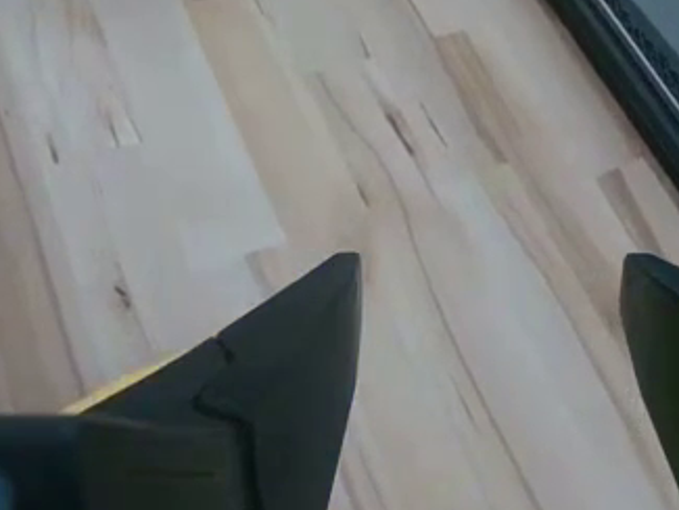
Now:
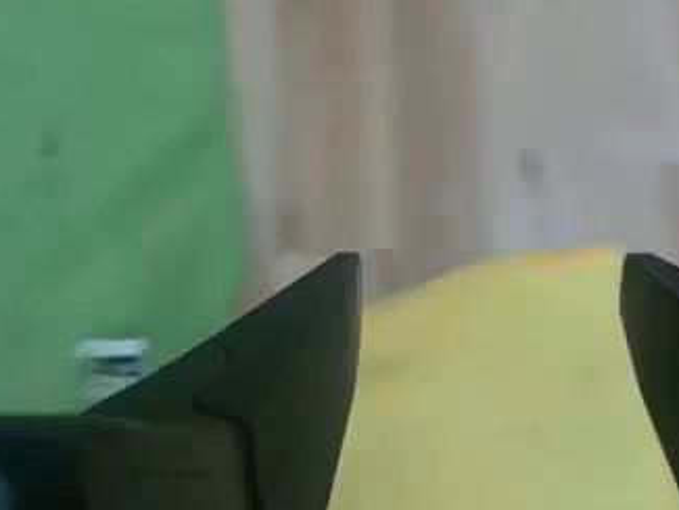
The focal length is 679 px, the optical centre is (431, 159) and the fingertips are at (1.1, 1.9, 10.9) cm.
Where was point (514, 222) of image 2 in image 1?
[111, 349]
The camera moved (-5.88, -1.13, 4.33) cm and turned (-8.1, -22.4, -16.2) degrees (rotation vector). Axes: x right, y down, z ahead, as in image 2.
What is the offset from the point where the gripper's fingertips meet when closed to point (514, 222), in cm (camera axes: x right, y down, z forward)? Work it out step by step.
Same point in image 1: (111, 349)
Lens distortion: small
Corrected for the turn = (111, 349) rotated by (8.1, 22.4, 16.2) degrees = (376, 185)
Parallax in x = 376 - 514 = -138 px
Pixels from centre = 376 - 431 = -55 px
Depth = (focal length * move right - pixels from centre * move ahead) / parallax = (679 * (-5.88) - (-55) * 4.33) / (-138) = (-3992.52 - (-238.15)) / (-138) = -3754.37 / (-138) = 27.2 cm
Right of the camera = (x - centre x) * depth / focal length = (514 - 431) * 27.2 / 679 = 3.3 cm
Down from the camera = (y - centre y) * depth / focal length = (222 - 159) * 27.2 / 679 = 2.5 cm
From the fingertips = (right, down, depth) - fingertips = (3.3, 2.5, 27.2) - (1.1, 1.9, 10.9) = (2.2, 0.6, 16.3) cm
Between the fingers? no
